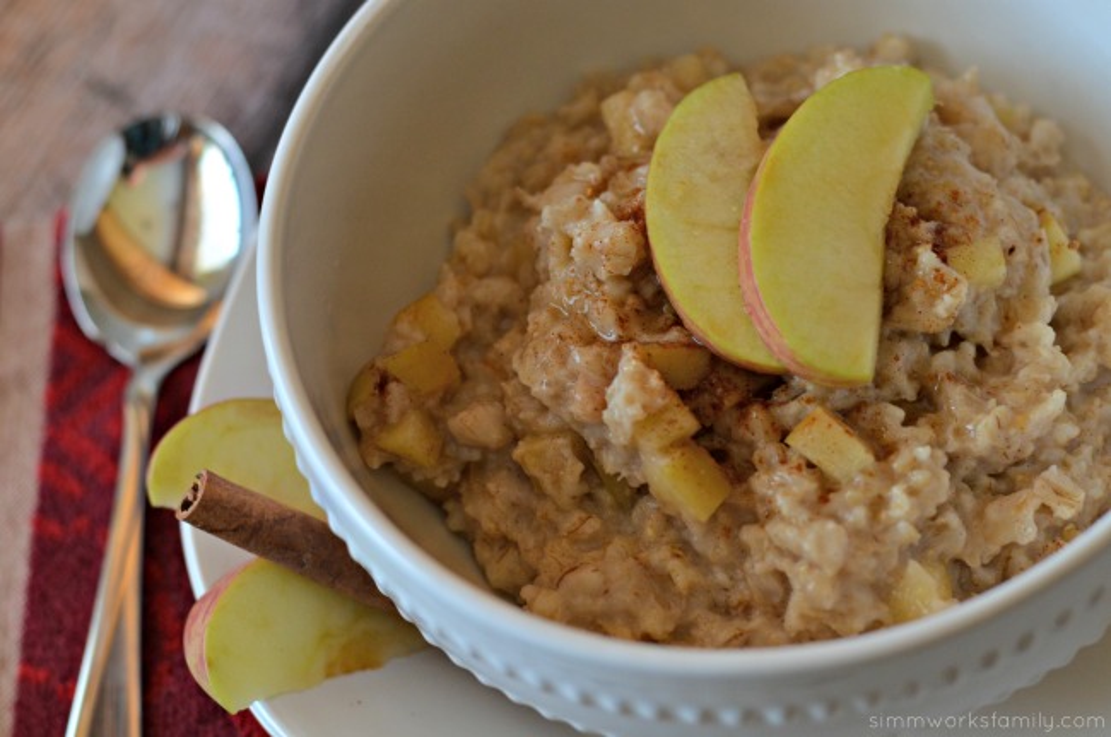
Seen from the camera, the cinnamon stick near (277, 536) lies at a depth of 376 mm.
